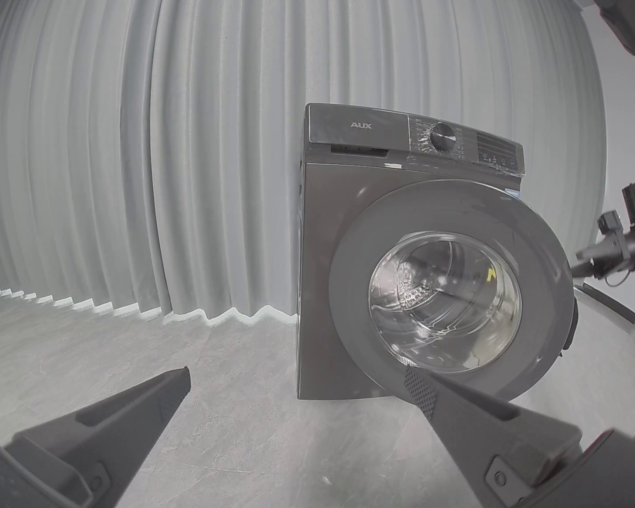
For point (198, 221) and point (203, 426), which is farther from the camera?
point (198, 221)

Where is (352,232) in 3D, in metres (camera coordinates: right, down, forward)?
(0.072, -0.045, 0.478)

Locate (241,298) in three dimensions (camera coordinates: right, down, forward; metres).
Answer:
(-0.381, 0.226, 1.100)

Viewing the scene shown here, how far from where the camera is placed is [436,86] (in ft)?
3.04

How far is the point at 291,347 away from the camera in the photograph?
95.4 centimetres

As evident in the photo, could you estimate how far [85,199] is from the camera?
0.80 m

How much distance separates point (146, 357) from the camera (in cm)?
76.0

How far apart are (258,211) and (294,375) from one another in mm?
702

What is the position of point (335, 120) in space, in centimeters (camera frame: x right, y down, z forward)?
(4.0, -26.8, 42.6)

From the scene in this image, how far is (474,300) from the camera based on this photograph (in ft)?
1.92

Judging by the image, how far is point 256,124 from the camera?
883mm

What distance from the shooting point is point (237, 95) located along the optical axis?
2.577 ft

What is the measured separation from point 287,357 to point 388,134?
0.86m

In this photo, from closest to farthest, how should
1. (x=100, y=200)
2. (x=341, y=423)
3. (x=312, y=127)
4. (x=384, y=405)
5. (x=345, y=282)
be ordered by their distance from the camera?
(x=312, y=127), (x=345, y=282), (x=341, y=423), (x=384, y=405), (x=100, y=200)

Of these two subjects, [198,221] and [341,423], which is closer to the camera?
[341,423]

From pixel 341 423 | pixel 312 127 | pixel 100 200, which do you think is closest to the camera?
pixel 312 127

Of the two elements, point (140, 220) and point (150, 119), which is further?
point (140, 220)

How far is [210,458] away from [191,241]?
2.854ft

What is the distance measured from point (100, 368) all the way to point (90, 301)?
633 millimetres

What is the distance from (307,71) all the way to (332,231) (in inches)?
32.39

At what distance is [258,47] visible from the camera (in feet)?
2.53

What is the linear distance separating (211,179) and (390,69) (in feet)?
3.14

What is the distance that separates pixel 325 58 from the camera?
0.80 m
